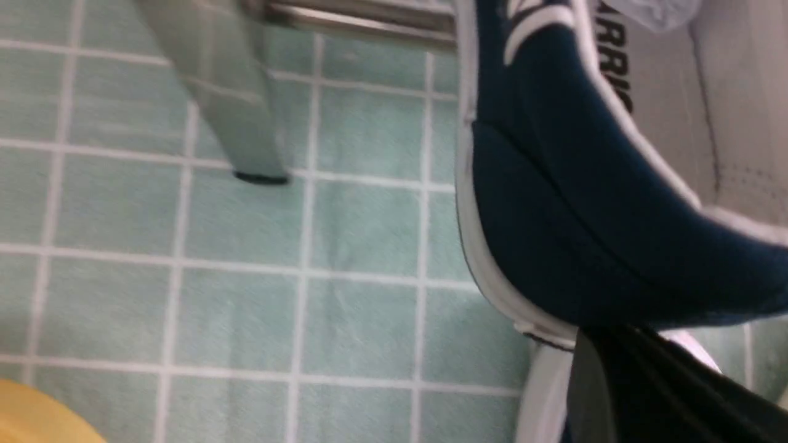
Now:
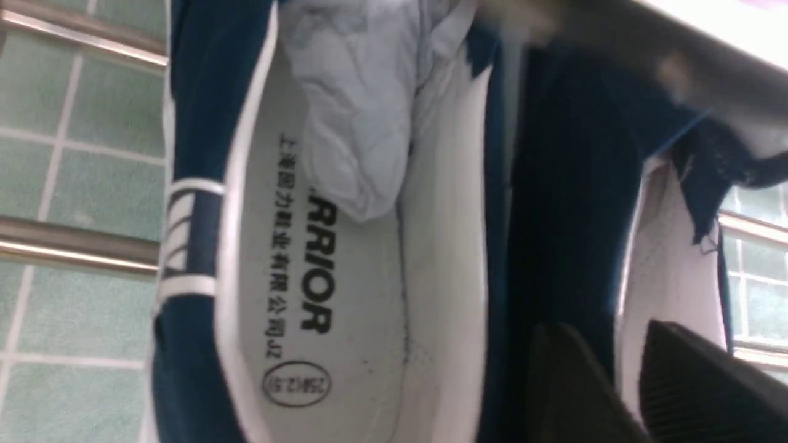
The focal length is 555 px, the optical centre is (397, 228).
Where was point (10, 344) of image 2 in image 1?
[311, 164]
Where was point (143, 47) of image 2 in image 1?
out of view
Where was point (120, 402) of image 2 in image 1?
[399, 214]
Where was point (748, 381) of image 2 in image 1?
on the gripper
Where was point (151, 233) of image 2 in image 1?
[408, 70]
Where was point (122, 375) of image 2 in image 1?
[397, 191]
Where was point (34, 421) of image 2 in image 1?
[334, 227]
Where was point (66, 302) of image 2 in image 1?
[348, 130]
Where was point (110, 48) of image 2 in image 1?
out of view
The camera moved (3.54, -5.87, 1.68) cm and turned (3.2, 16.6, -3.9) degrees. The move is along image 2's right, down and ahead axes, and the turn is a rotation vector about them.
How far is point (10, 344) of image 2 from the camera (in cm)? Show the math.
In image 1: (311, 164)
Lens distortion: small
With the camera's turn undone = (311, 164) rotated by (-3.2, -16.6, 3.9) degrees = (139, 179)
Parallax in y = 179 - 344 = -165 px
Pixels from centre = 179 - 228 = -49 px
Depth = (focal length * move down - pixels from centre * move ahead) / parallax = (555 * (-5.87) - (-49) * 1.68) / (-165) = (-3257.85 - (-82.32)) / (-165) = -3175.53 / (-165) = 19.2 cm
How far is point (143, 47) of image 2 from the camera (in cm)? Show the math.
In image 1: out of view, so can't triangulate
Estimated depth ≈ 22.9 cm
